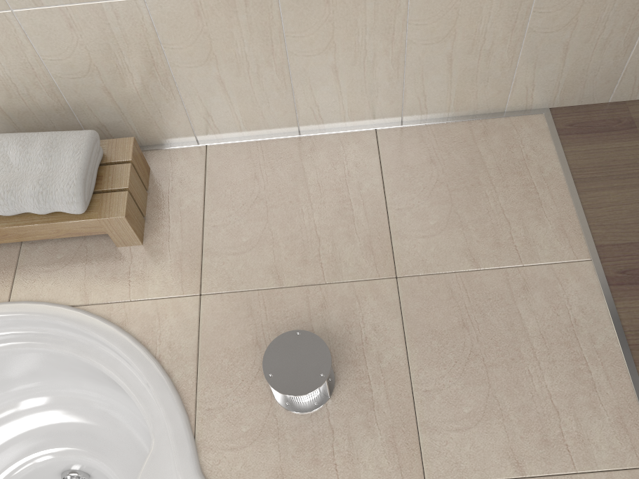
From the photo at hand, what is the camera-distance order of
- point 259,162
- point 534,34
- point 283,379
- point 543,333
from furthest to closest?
point 259,162
point 534,34
point 543,333
point 283,379

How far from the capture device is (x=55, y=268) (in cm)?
166

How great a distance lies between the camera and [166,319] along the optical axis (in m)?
1.55

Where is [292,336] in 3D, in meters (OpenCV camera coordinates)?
(-0.06, 0.21, 1.37)

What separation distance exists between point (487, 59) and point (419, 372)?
2.74 ft

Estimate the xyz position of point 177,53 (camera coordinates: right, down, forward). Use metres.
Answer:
(-0.36, -0.46, 1.56)

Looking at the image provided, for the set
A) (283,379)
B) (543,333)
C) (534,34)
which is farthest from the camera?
(534,34)

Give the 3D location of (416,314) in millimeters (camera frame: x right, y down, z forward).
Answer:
(236, 183, 1511)

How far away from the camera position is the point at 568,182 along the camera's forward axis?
1.67 metres

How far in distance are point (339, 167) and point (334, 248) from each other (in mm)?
263

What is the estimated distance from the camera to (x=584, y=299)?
1498mm

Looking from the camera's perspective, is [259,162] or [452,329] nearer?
[452,329]

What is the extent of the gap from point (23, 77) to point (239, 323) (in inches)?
32.9

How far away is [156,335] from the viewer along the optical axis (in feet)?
5.04

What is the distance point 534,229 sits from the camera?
1609mm

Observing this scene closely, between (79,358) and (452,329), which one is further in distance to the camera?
(79,358)

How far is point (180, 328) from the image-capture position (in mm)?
1540

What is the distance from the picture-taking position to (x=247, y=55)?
158 centimetres

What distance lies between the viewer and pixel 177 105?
1.72m

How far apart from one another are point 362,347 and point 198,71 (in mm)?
818

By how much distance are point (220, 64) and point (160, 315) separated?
655mm

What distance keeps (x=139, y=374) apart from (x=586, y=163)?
1.30 meters

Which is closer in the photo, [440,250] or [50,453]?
[440,250]
